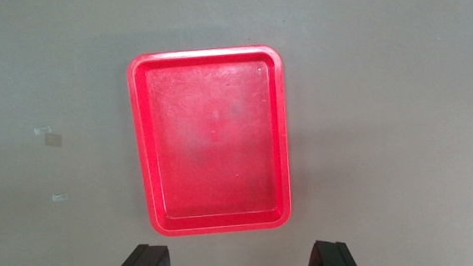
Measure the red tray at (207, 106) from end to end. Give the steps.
Physical size ≈ 32.9 cm
Edges: (203, 50), (217, 231)
Apparent size = sqrt((217 - 203)^2 + (231 - 50)^2) = 182 px
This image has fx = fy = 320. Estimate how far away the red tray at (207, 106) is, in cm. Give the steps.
Distance from the camera = focal length * physical size / apparent size = 320 * 32.9 / 182 = 57.8 cm
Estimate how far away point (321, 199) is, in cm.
63.0
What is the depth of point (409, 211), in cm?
64.0
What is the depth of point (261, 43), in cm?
56.5
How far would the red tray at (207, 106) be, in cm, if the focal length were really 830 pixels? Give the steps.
Distance from the camera = focal length * physical size / apparent size = 830 * 32.9 / 182 = 150.0 cm
